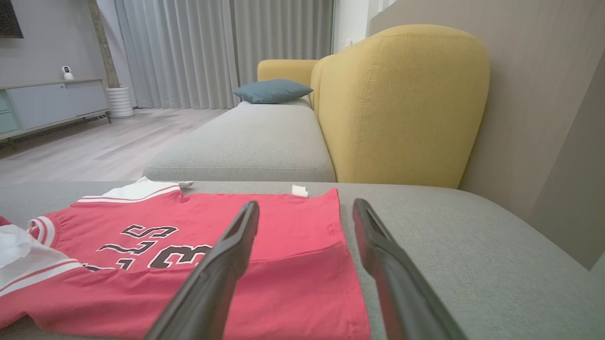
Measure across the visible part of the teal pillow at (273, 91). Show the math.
Physical span ≈ 56.8 cm
Endpoints: (236, 95), (310, 88)
Span in the image = √((310 - 236)² + (95 - 88)²) = 74 px
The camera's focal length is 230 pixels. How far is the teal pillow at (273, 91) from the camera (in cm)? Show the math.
Distance = focal length × physical span / span in the image = 230 × 56.8 / 74 = 176.5 cm
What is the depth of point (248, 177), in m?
0.625
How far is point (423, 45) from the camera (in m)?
0.463
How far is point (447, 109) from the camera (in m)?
0.503
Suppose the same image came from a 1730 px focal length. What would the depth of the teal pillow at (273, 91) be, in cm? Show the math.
Distance = focal length × physical span / span in the image = 1730 × 56.8 / 74 = 1327.9 cm
